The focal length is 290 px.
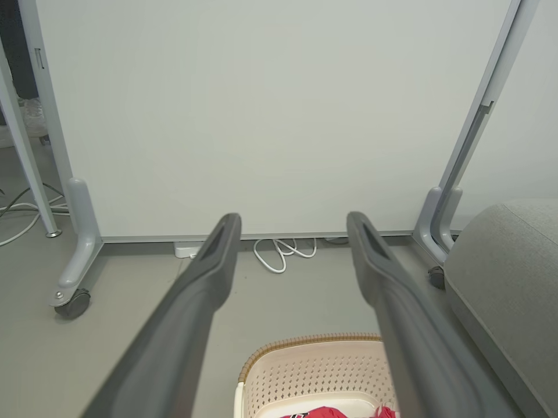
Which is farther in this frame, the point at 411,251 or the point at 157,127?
the point at 411,251

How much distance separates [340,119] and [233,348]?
567 millimetres

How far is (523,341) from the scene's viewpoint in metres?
0.451

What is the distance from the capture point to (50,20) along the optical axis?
50.5 centimetres

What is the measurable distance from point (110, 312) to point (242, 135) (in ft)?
1.630

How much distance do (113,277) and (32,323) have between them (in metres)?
0.176

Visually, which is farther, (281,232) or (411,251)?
(411,251)

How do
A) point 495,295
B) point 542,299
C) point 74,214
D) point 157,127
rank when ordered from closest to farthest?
point 542,299
point 495,295
point 157,127
point 74,214

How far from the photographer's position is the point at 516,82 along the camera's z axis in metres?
0.665

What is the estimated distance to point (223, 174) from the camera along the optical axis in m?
0.709

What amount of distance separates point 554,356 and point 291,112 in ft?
2.148

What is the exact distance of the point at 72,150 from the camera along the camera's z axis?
63.4 cm

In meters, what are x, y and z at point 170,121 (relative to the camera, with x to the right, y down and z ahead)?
(-0.233, -0.190, 0.626)

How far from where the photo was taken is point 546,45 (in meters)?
0.618

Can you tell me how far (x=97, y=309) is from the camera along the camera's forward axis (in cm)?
66.6

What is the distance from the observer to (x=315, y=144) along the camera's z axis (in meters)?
0.698

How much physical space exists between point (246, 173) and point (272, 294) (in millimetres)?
317

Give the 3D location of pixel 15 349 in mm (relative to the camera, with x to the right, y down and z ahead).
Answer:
(-514, 274, 574)

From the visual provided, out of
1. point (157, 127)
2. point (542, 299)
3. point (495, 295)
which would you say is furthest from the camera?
point (157, 127)

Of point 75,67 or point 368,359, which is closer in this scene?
point 368,359

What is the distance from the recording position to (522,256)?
1.547 feet

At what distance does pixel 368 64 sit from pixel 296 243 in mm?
557

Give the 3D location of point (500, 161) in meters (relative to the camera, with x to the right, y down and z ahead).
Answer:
(0.672, -0.146, 0.796)
